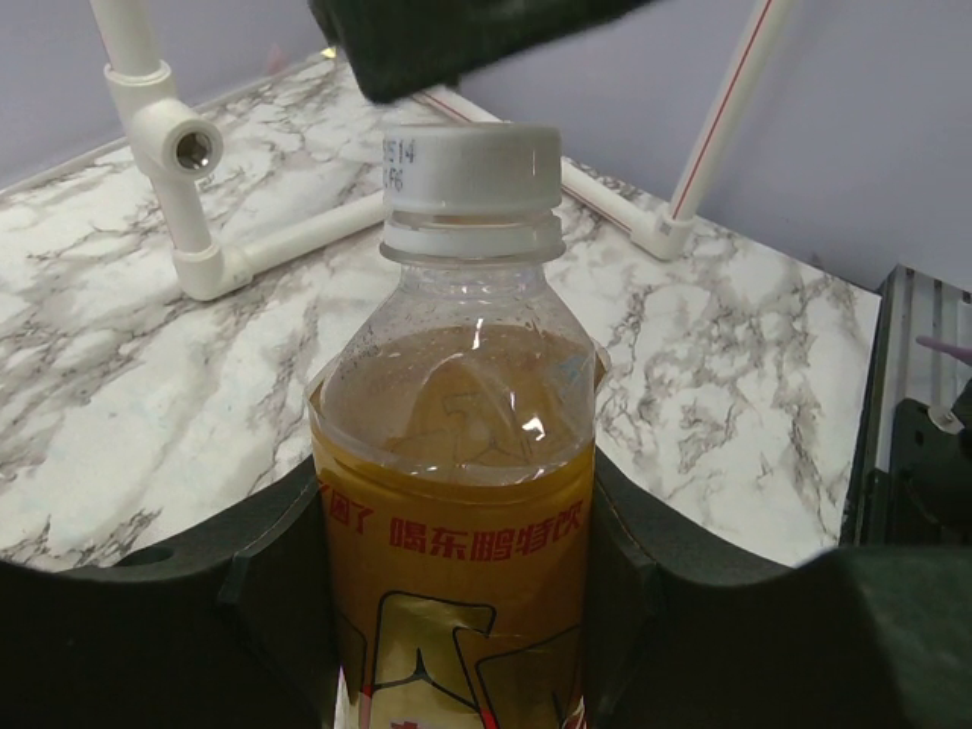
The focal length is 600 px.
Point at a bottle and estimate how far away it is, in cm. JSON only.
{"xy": [453, 409], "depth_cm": 9.3}
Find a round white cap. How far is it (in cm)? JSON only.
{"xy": [497, 167], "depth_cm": 8.8}
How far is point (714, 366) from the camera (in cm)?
50.4
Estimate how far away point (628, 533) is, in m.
0.088
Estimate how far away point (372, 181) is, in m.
0.600
